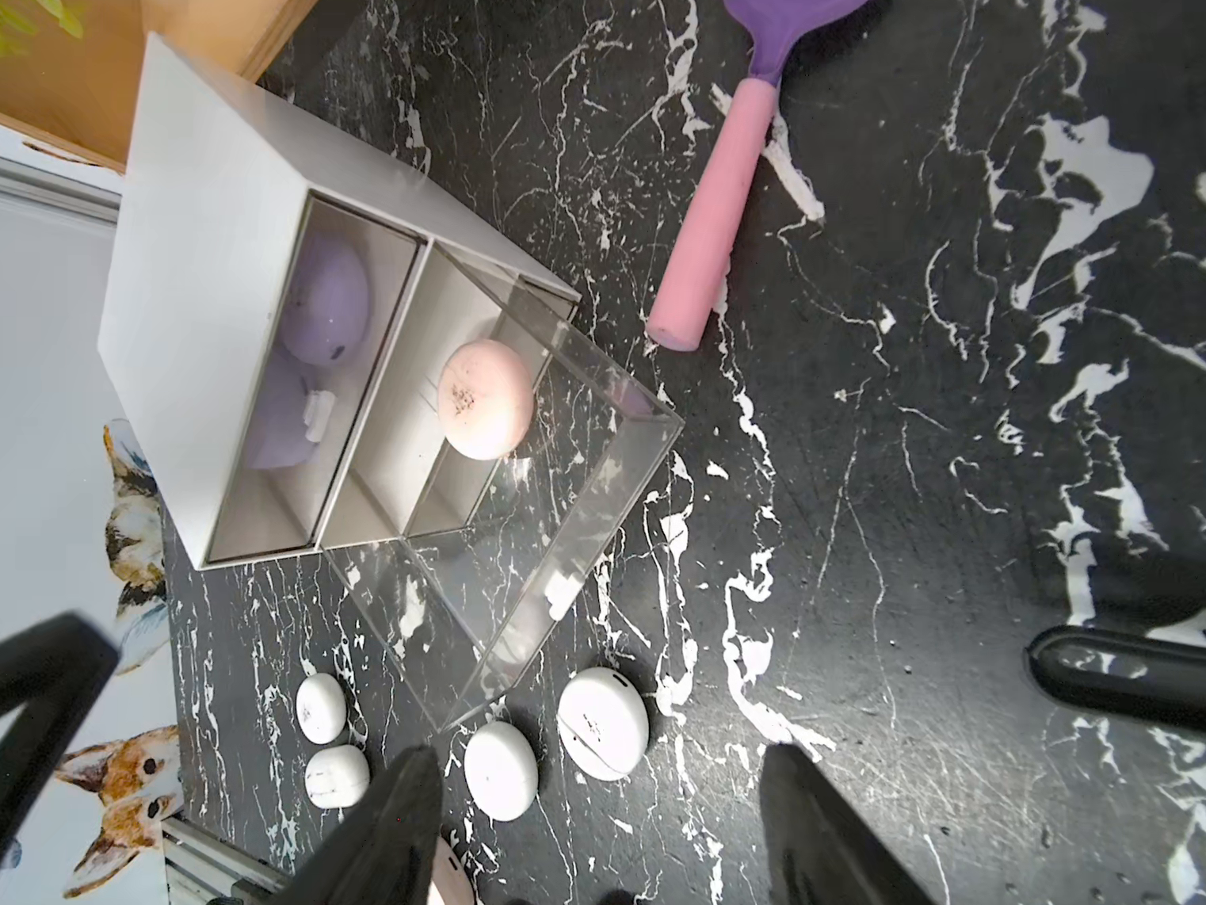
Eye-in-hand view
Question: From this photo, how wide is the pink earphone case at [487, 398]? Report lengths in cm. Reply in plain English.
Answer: For the pink earphone case at [487, 398], the width is 4.2 cm.

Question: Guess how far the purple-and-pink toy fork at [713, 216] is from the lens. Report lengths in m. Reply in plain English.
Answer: The camera sees the purple-and-pink toy fork at [713, 216] at a depth of 0.225 m.

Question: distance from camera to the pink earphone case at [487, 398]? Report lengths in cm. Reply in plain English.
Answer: From the lens, the pink earphone case at [487, 398] is about 23.1 cm away.

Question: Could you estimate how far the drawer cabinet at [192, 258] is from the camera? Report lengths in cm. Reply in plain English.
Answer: In camera coordinates, the drawer cabinet at [192, 258] has a depth of 22.7 cm.

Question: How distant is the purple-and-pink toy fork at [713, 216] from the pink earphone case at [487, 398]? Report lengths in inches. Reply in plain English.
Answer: The Euclidean distance from the pink earphone case at [487, 398] to the purple-and-pink toy fork at [713, 216] measures 4.7 in.

